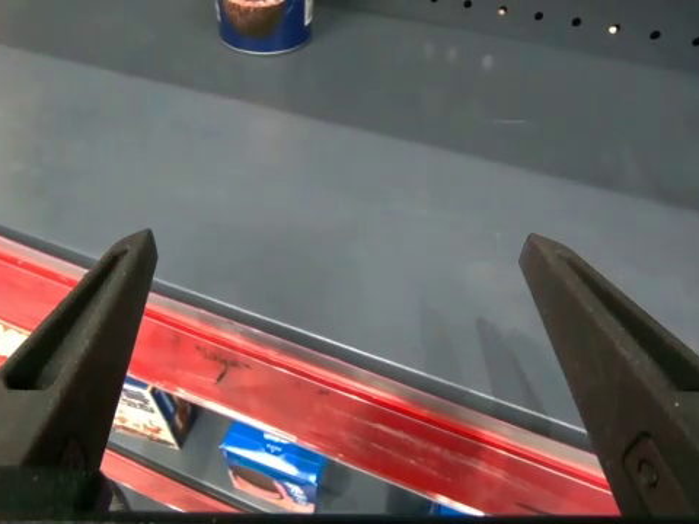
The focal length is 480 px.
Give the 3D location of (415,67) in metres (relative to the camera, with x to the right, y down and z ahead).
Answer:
(0.039, -0.117, 0.289)

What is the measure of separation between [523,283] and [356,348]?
74mm

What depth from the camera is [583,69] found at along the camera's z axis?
29.7cm

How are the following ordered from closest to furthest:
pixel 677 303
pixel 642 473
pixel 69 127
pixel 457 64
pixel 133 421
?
pixel 642 473
pixel 677 303
pixel 69 127
pixel 457 64
pixel 133 421

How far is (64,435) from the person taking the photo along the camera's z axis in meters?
0.070

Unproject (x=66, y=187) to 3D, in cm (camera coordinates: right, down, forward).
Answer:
(-13.3, -3.5, 21.1)

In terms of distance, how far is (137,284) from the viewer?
10.4 centimetres

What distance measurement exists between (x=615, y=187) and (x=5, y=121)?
1.022ft

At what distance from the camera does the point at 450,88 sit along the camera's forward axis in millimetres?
277

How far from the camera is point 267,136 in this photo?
24.2 cm

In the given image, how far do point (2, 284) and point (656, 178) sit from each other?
312mm

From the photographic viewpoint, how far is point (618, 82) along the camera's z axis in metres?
0.291

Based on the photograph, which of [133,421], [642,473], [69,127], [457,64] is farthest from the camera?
[133,421]

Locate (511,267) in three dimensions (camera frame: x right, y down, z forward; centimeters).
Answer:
(6.5, 0.2, 20.0)

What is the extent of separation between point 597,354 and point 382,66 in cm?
23.7

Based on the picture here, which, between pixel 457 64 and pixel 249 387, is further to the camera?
pixel 457 64

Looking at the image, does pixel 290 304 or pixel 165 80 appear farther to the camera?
pixel 165 80

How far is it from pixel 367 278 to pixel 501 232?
0.212ft

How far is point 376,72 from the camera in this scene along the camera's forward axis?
284mm

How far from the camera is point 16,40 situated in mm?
287

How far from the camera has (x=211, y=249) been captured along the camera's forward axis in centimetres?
19.5

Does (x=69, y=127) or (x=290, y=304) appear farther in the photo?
(x=69, y=127)

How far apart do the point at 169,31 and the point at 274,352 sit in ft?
0.811
